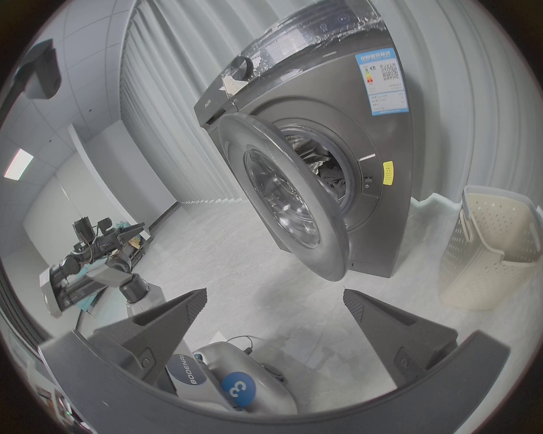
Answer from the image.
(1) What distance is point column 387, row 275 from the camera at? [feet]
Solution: 1.5
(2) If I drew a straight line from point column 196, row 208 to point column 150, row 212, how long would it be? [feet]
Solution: 5.8
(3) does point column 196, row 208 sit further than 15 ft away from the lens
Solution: No.
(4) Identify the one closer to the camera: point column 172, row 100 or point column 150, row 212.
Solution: point column 172, row 100
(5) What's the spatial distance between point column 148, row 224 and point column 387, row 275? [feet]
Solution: 14.4
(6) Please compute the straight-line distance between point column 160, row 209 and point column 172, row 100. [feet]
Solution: 9.8
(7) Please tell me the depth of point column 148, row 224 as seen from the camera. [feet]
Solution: 9.9
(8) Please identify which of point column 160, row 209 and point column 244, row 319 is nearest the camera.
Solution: point column 244, row 319
